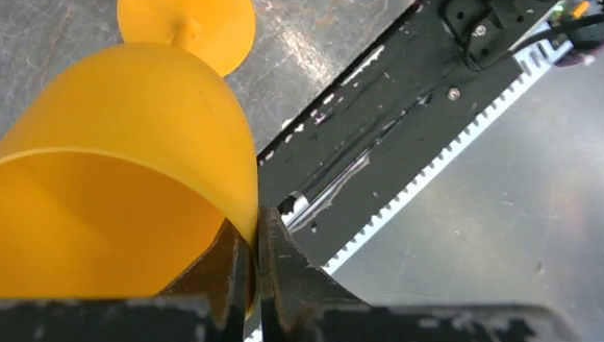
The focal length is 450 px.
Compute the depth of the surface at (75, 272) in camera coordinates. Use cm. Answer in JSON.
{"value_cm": 14.4}
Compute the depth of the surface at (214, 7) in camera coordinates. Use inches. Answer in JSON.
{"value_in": 9.3}
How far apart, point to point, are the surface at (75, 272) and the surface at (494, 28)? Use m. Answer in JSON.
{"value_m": 0.369}
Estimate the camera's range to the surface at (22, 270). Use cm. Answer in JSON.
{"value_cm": 13.0}
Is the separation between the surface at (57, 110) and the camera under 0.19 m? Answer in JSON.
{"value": true}
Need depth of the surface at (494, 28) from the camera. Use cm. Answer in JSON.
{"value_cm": 38.4}
